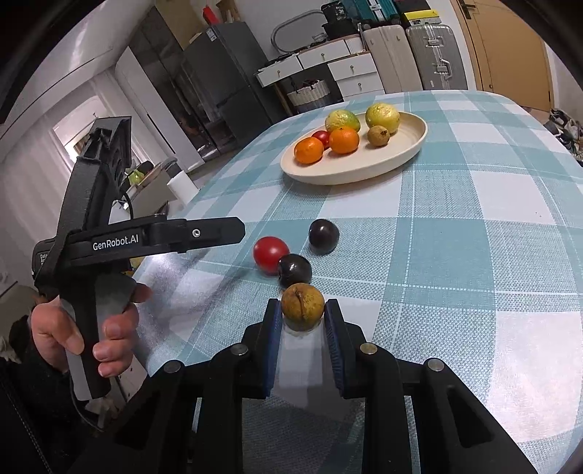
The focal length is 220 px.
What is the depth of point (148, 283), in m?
0.30
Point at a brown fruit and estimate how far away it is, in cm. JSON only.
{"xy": [302, 306], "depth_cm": 12.3}
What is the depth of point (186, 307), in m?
0.22
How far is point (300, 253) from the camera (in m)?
0.21
